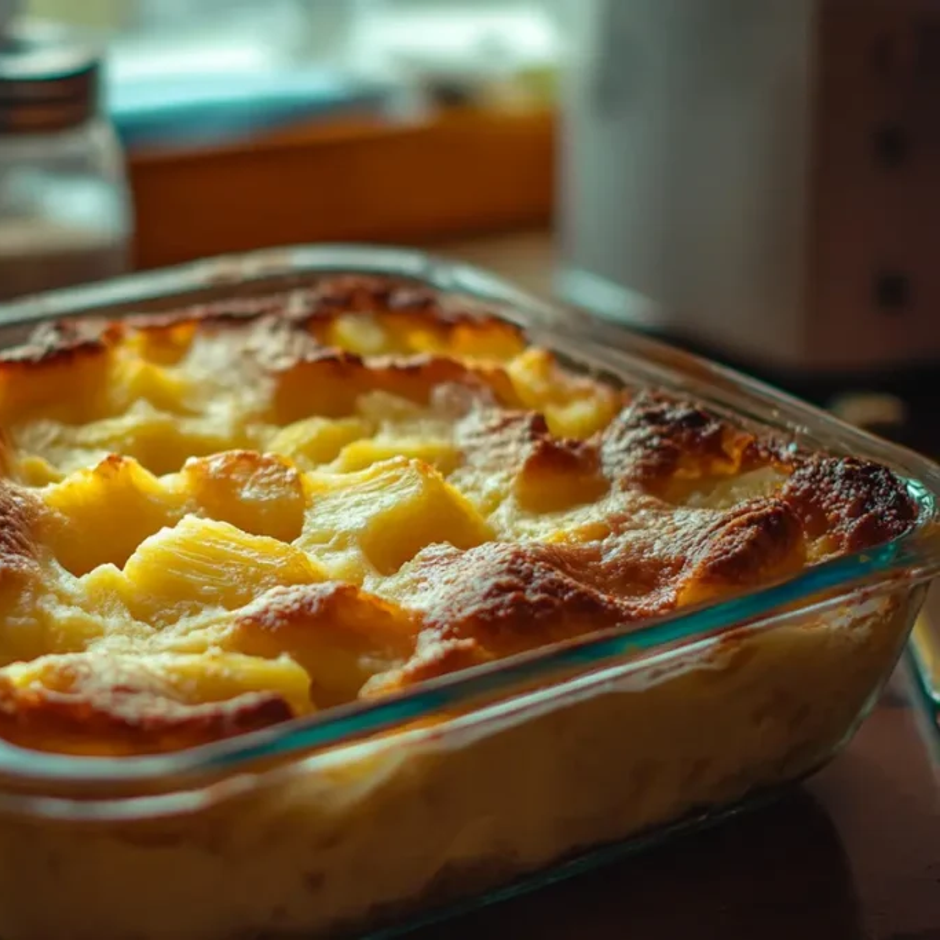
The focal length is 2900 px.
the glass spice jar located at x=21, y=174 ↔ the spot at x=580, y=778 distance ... 37.0 centimeters.
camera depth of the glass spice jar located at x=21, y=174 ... 89.7 centimeters.
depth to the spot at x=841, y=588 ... 59.5 centimeters.
